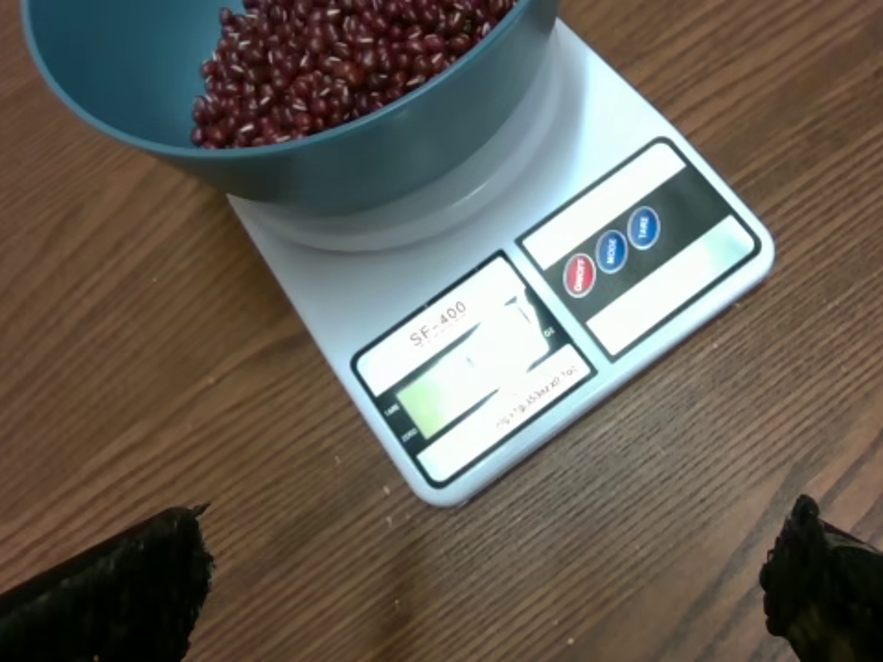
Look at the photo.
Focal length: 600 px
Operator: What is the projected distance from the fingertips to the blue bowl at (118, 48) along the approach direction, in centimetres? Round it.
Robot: 15 centimetres
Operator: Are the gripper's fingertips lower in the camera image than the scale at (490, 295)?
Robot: Yes
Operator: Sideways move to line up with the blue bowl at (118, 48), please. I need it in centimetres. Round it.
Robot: Left by 13 centimetres
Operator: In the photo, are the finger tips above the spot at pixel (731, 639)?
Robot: Yes
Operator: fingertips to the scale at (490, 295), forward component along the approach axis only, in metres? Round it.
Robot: 0.12 metres
